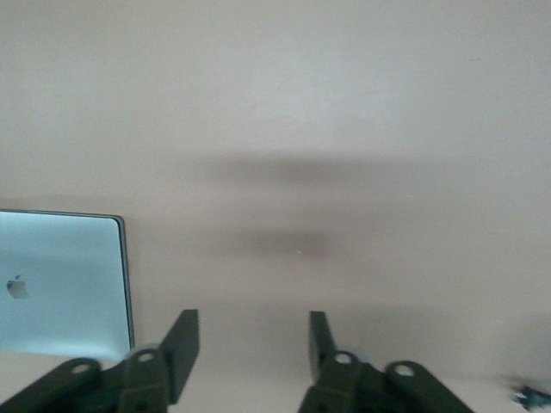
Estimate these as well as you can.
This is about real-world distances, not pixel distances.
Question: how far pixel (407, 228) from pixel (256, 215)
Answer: 18.3 centimetres

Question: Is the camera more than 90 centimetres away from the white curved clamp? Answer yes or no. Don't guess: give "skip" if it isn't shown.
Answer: skip

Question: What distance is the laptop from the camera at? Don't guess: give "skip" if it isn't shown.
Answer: 44.5 centimetres

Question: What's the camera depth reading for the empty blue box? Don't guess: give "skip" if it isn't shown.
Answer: skip

